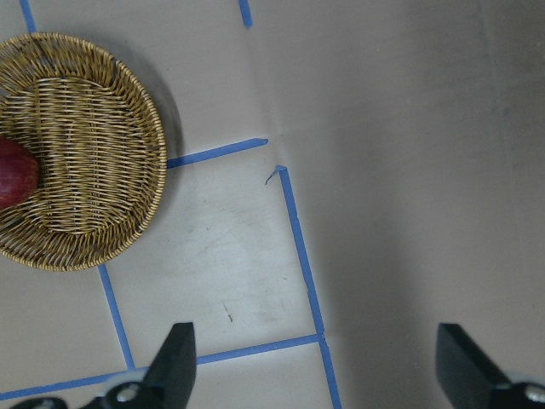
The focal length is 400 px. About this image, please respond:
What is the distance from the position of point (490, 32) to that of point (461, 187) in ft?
0.523

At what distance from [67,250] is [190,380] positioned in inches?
14.69

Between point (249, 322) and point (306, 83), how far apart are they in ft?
0.910

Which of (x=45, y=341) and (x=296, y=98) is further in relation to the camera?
(x=45, y=341)

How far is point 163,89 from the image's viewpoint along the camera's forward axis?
0.432 metres

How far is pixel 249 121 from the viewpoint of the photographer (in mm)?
431

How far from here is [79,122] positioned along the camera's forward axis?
434 millimetres

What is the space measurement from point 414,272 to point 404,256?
22 millimetres

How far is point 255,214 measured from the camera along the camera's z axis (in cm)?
44.5

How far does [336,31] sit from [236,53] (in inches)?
4.22

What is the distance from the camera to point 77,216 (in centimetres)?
44.8

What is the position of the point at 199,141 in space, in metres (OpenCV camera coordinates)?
(-0.088, -0.069, 0.438)

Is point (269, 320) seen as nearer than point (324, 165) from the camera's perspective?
No

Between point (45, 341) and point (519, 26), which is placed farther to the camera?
point (45, 341)

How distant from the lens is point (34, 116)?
0.435 metres

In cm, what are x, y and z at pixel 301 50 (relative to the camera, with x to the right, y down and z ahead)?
(2.2, -16.1, 41.6)

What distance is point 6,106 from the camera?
0.432m

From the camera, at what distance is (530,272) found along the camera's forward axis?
0.436m

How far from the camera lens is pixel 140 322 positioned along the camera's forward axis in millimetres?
473

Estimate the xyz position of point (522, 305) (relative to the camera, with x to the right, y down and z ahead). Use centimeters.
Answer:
(27.0, 11.3, 44.2)

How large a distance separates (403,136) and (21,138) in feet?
1.367
